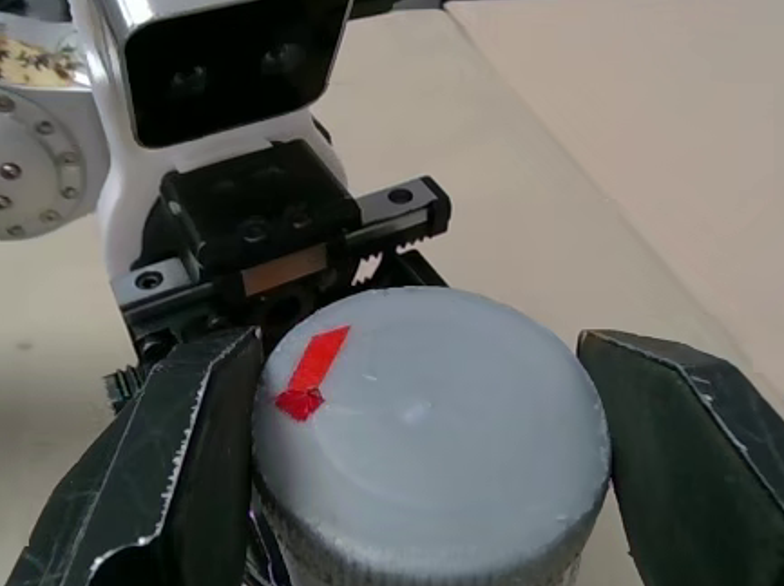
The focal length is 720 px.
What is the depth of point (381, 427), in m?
0.088
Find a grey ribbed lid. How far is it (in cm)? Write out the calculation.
Position in the image: (420, 449)
Edges: (256, 474), (609, 474)
Size in pixels = 609 - 256 = 353 px
Real size ~ 4.3 cm
Depth = focal length * real size / size in pixels = 720 * 4.3 / 353 = 8.8 cm
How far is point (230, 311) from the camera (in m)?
0.156
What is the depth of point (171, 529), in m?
0.060
